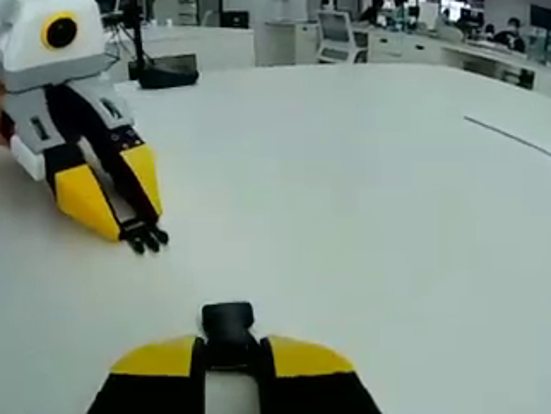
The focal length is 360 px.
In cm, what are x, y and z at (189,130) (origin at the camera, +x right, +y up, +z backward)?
(-8.8, 7.8, -36.0)

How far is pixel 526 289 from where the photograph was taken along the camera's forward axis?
161 millimetres

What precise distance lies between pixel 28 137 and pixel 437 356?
0.247 m

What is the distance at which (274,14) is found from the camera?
4.440 metres

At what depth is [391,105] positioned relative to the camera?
481 millimetres

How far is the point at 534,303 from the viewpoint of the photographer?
0.151m

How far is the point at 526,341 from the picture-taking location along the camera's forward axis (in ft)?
0.431

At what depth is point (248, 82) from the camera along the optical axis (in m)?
0.575

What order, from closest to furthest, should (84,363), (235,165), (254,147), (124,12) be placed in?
(84,363)
(235,165)
(254,147)
(124,12)

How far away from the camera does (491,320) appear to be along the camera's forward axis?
14.5 centimetres

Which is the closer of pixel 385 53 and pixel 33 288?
pixel 33 288

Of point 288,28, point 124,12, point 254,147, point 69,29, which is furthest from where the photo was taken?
point 288,28

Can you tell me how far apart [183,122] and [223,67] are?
1881 millimetres

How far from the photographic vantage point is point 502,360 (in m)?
0.125

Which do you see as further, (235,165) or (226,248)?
(235,165)

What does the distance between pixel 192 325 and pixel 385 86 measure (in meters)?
0.570

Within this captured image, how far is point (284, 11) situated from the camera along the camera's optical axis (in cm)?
434.5

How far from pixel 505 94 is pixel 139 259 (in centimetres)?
80.7

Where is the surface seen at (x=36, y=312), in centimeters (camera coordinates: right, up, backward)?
(-11.0, -5.2, -13.8)

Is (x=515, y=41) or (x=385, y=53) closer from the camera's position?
(x=385, y=53)

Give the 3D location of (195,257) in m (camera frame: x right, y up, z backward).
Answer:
(-0.041, -0.027, -0.184)

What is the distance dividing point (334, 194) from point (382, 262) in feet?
0.248

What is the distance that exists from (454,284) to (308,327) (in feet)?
0.268
